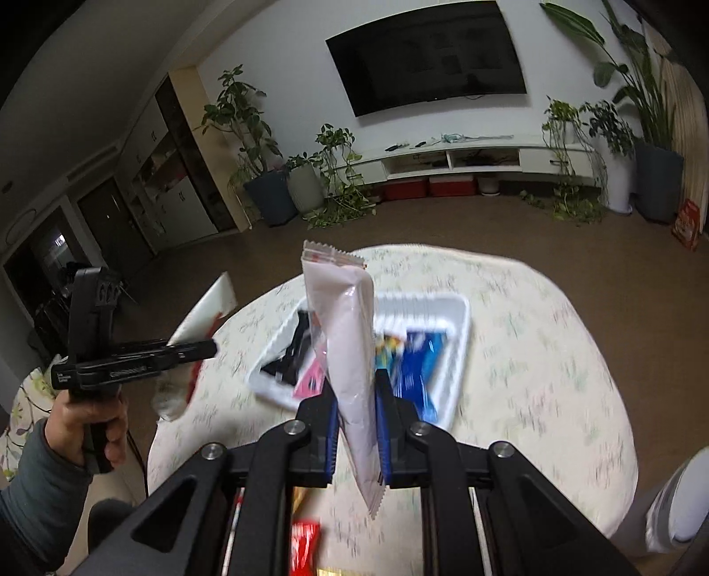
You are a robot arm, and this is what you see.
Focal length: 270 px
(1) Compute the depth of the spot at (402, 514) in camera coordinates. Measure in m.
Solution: 0.195 m
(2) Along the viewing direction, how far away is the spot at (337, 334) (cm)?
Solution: 10.2 cm
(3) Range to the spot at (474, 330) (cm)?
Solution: 32.9 cm
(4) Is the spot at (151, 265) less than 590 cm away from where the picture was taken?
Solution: Yes
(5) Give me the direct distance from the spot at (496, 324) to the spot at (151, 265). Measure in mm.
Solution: 5288 mm
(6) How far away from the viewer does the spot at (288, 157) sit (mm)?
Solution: 2231 mm
